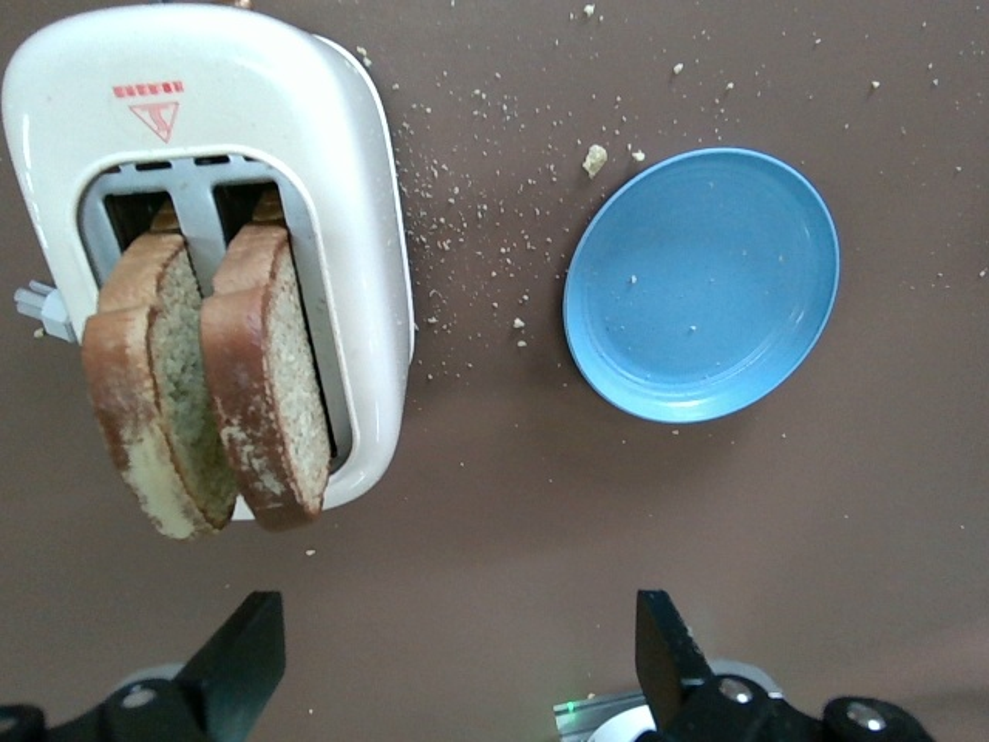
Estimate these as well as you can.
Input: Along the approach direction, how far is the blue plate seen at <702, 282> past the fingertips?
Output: 0.279 metres
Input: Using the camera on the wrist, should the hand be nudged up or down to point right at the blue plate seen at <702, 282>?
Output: up
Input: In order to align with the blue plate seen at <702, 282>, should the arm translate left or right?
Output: right
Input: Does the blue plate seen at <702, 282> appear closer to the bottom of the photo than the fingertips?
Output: no
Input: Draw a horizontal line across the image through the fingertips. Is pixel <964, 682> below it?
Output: yes
